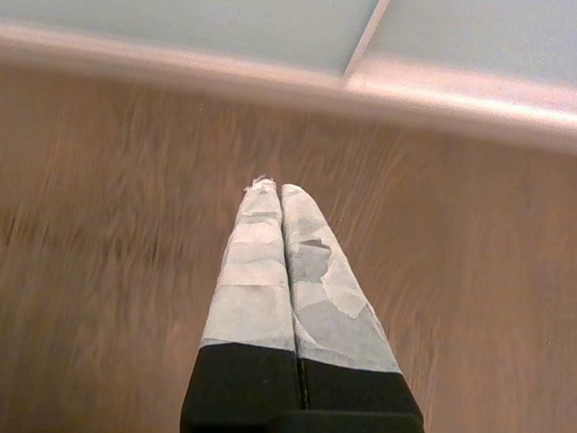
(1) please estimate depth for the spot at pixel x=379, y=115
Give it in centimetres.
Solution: about 74.8 cm
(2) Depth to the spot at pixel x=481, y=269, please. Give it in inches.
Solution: about 28.6 in
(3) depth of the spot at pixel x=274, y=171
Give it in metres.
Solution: about 0.704 m
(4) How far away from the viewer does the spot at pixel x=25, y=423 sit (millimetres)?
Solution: about 576 mm
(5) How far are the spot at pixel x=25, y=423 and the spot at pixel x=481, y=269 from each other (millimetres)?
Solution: about 711 mm
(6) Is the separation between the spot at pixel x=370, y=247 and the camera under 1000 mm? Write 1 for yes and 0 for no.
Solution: 1
